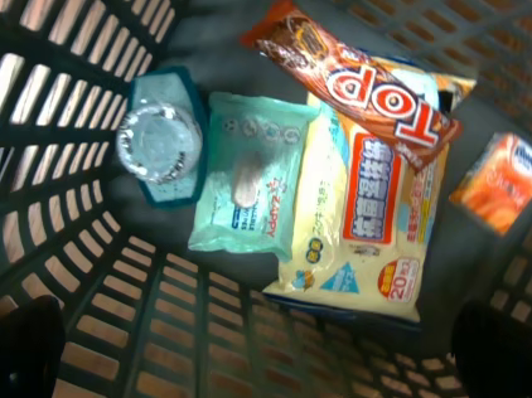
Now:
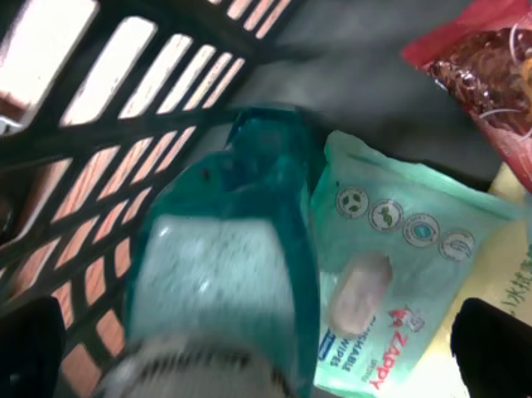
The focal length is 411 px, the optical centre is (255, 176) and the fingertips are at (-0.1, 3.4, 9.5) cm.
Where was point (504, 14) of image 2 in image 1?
[284, 12]
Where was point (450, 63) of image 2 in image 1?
[263, 40]
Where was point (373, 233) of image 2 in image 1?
[246, 140]
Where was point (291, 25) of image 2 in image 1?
[174, 36]
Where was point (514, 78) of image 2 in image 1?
[294, 41]
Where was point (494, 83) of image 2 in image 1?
[286, 45]
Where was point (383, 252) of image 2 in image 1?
[254, 149]
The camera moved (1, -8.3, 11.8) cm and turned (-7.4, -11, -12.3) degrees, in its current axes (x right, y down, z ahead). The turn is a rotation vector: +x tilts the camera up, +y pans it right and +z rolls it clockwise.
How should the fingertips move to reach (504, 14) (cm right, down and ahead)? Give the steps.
In image 1: (284, 12)
Lens distortion: small
Corrected for the turn = (284, 12) rotated by (7.4, 11, 12.3) degrees = (414, -41)
Disparity in x = 414 - 504 = -90 px
Pixels from centre = 414 - 255 = 159 px
Depth = (focal length * move right - pixels from centre * move ahead) / disparity = (411 * 1 - 159 * 11.8) / (-90) = (411 - 1876.2) / (-90) = -1465.2 / (-90) = 16.3 cm
Right of the camera = (x - centre x) * depth / focal length = (504 - 255) * 16.3 / 411 = 9.9 cm
Down from the camera = (y - centre y) * depth / focal length = (14 - 176) * 16.3 / 411 = -6.4 cm
From the fingertips = (right, down, depth) - fingertips = (9.9, -6.4, 16.3) - (-0.1, 3.4, 9.5) = (10.0, -9.8, 6.8) cm
If I closed now, would that point be between the fingertips? no
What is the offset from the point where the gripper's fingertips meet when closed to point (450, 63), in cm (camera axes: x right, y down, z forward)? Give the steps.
In image 1: (263, 40)
Lens distortion: small
Corrected for the turn = (263, 40) rotated by (7.4, 11, 12.3) degrees = (383, -13)
Disparity in y = -13 - 63 = -76 px
Pixels from centre = -13 - 176 = -189 px
Depth = (focal length * move down - pixels from centre * move ahead) / disparity = (411 * (-8.3) - (-189) * 11.8) / (-76) = (-3411.3 - (-2230.2)) / (-76) = -1181.1 / (-76) = 15.5 cm
Right of the camera = (x - centre x) * depth / focal length = (450 - 255) * 15.5 / 411 = 7.4 cm
Down from the camera = (y - centre y) * depth / focal length = (63 - 176) * 15.5 / 411 = -4.3 cm
From the fingertips = (right, down, depth) - fingertips = (7.4, -4.3, 15.5) - (-0.1, 3.4, 9.5) = (7.5, -7.7, 6.0) cm
If I closed now, would that point be between the fingertips? no
